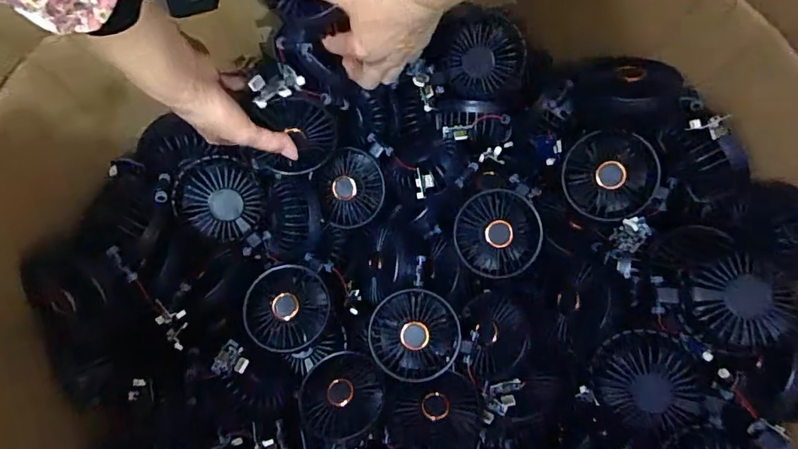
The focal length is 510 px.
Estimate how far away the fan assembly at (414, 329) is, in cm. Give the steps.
Edge pixels: (414, 288), (414, 383)
Actual span ~ 9.3 cm
Span in pixels = 383 - 288 = 95 px
Distance from the camera = focal length * actual span / span in pixels = 510 * 9.3 / 95 = 49.9 cm
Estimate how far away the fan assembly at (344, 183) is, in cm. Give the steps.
Edge pixels: (349, 147), (349, 229)
Actual span ~ 8.7 cm
Span in pixels = 229 - 147 = 82 px
Distance from the camera = focal length * actual span / span in pixels = 510 * 8.7 / 82 = 54.1 cm
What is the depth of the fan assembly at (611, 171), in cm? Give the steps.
Edge pixels: (561, 174), (662, 174)
Actual span ~ 9.7 cm
Span in pixels = 662 - 561 = 101 px
Distance from the camera = focal length * actual span / span in pixels = 510 * 9.7 / 101 = 49.0 cm
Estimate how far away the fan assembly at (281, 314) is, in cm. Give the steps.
Edge pixels: (288, 264), (288, 353)
Actual span ~ 8.9 cm
Span in pixels = 353 - 264 = 89 px
Distance from the camera = focal length * actual span / span in pixels = 510 * 8.9 / 89 = 51.0 cm
